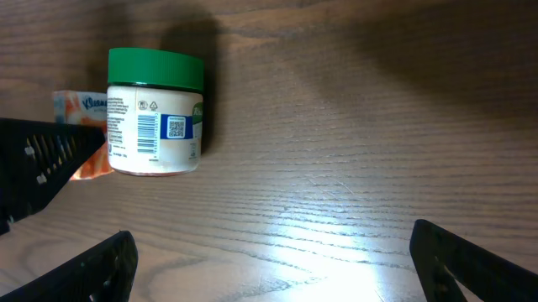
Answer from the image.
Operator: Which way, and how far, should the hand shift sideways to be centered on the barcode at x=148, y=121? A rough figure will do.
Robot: From here, 8 centimeters to the left.
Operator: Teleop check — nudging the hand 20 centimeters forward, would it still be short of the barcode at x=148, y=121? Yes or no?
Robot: No.
